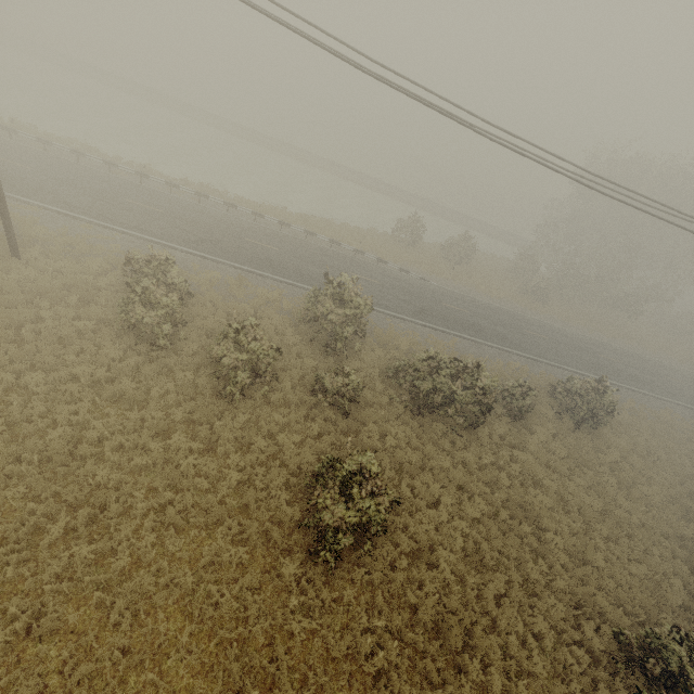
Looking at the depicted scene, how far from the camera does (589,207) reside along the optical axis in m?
34.5

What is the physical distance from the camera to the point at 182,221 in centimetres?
2186

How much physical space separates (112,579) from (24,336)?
29.0 feet

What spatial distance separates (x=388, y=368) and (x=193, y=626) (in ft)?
38.6

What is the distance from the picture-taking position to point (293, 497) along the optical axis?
11.1 metres

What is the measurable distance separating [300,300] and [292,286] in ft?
5.14

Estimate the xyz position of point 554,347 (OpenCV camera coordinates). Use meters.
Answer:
(16.19, 0.04, 27.05)

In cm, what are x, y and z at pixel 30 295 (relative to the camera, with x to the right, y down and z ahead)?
(-1188, -194, 1305)

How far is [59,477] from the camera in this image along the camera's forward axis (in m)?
9.21

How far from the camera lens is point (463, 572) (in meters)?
10.7

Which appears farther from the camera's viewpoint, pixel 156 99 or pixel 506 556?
pixel 156 99

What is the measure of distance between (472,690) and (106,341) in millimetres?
15671

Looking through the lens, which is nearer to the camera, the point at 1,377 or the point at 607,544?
the point at 1,377

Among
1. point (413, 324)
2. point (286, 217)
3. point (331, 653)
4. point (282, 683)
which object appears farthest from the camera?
point (286, 217)

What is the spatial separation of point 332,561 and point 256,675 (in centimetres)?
271

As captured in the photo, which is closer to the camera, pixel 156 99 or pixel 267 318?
pixel 267 318

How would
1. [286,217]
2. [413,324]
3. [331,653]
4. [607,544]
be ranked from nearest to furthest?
[331,653] < [607,544] < [413,324] < [286,217]

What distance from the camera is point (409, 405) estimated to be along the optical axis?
52.1 ft

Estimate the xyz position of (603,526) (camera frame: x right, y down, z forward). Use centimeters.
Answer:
(1034, 723, 1398)

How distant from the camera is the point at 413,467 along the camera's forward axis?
12.6 meters

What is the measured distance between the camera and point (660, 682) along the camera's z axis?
1035 cm

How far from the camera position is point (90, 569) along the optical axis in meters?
7.82
